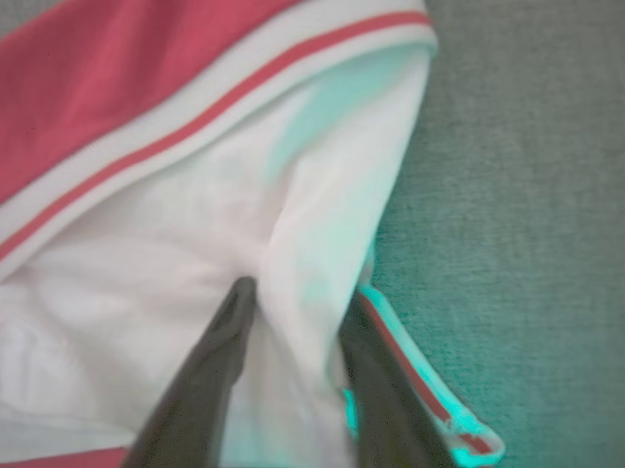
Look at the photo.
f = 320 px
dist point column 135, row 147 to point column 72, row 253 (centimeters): 3.9
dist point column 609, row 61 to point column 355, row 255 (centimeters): 9.3
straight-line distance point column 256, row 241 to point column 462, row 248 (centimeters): 6.0
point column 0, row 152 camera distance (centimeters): 9.7
